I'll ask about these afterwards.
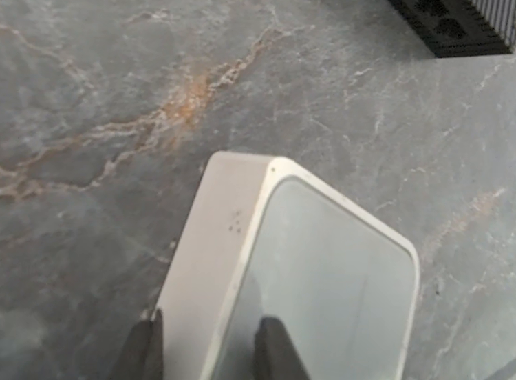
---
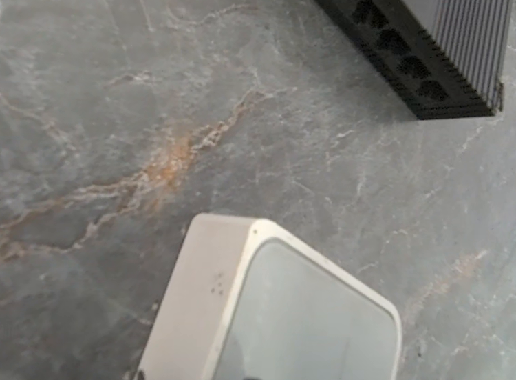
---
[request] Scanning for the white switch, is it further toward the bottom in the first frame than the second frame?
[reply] no
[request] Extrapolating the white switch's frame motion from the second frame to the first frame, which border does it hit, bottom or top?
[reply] top
